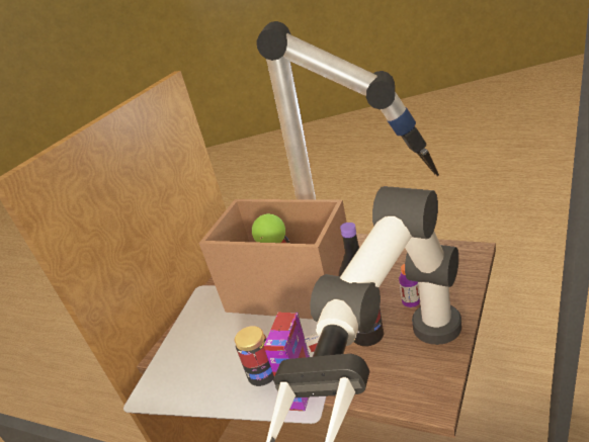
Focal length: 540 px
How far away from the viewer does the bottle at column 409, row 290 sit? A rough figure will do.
~1.2 m

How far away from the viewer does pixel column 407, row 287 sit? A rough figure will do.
~1.2 m

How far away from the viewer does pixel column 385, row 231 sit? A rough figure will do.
~0.9 m

